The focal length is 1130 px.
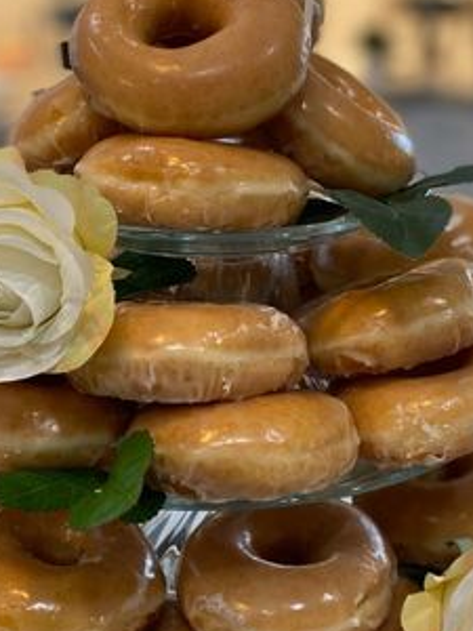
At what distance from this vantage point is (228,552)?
576 millimetres

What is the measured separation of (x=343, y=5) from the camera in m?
2.85

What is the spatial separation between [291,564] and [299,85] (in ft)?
0.83

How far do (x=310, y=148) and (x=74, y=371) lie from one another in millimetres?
165

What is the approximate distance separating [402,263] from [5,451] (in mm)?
235

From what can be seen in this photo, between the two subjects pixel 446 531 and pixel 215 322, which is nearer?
pixel 215 322

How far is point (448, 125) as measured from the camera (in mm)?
2465

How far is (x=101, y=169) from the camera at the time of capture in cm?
54

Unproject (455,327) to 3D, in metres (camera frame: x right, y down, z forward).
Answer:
(0.11, 0.01, 0.56)

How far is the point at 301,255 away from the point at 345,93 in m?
0.11

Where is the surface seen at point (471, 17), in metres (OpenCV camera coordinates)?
(0.59, -0.75, 2.81)

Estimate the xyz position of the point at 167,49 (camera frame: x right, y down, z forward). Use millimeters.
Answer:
(-34, -130, 549)

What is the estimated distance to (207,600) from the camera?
55 cm

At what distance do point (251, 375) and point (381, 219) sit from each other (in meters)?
0.10

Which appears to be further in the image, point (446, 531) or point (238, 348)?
point (446, 531)

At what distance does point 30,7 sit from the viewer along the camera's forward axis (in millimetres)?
2603

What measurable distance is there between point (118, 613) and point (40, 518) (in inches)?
2.9

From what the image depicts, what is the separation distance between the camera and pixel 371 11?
289 centimetres

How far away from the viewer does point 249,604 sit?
54 cm

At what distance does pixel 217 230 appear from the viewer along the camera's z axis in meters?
0.53
